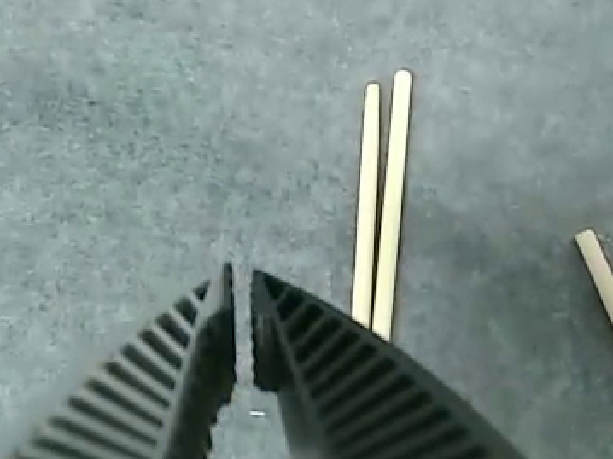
[INFO] range to the spot at pixel (x=164, y=205): 240 mm
[INFO] depth order the spot at pixel (x=349, y=444) vs the spot at pixel (x=412, y=28) - farther: the spot at pixel (x=412, y=28)
[INFO] camera-to-spot at pixel (x=202, y=178) distance: 242 mm
[INFO] the spot at pixel (x=202, y=178) → the spot at pixel (x=349, y=444) length: 161 mm
